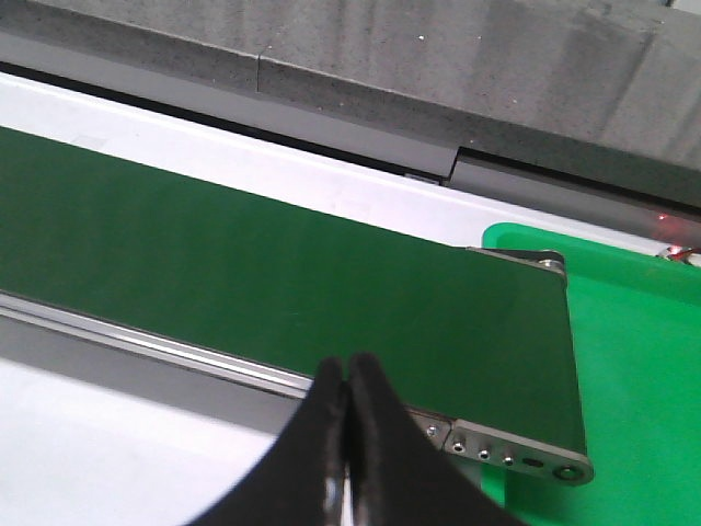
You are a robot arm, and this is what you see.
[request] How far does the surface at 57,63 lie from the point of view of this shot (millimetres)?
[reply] The depth is 600 millimetres.
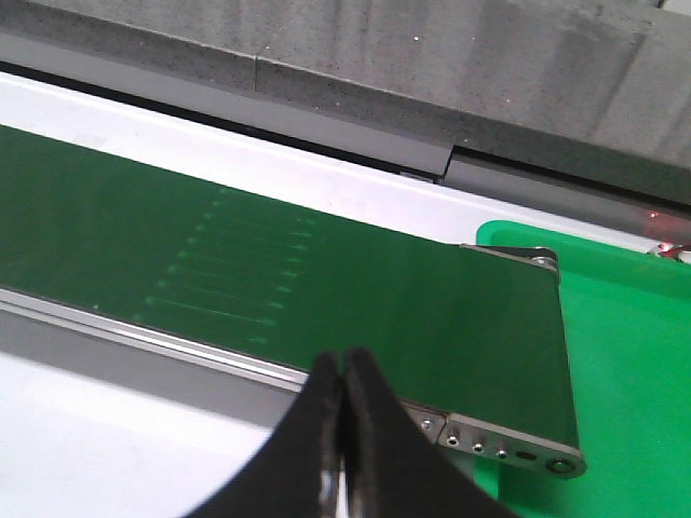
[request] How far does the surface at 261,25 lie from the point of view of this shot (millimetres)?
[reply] The depth is 604 millimetres.
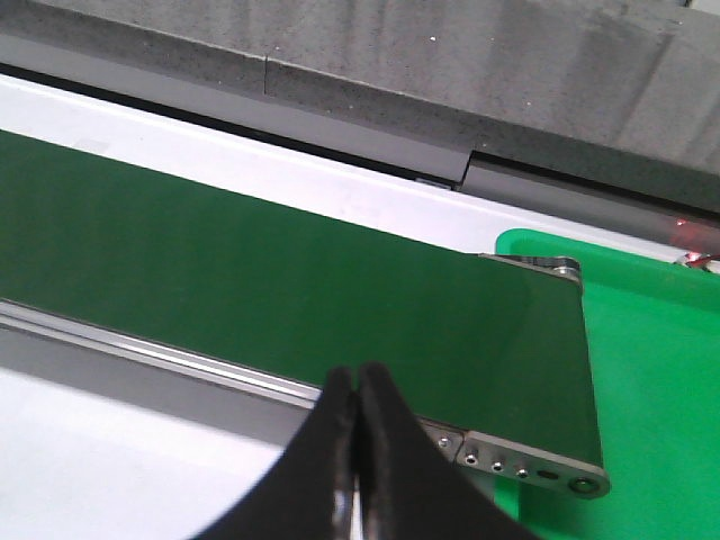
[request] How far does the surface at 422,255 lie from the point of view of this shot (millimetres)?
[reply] The depth is 399 millimetres.
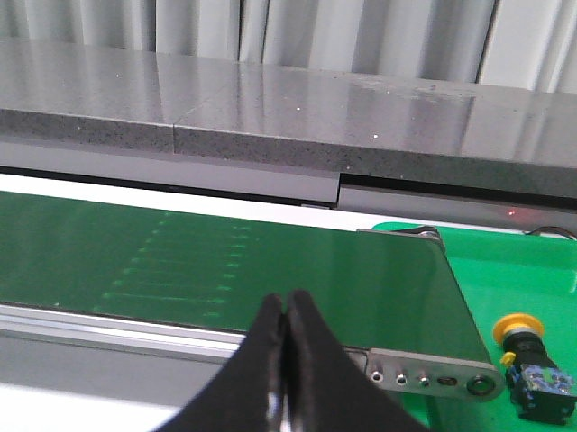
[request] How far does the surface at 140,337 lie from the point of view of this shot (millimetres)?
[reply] The depth is 277 millimetres.
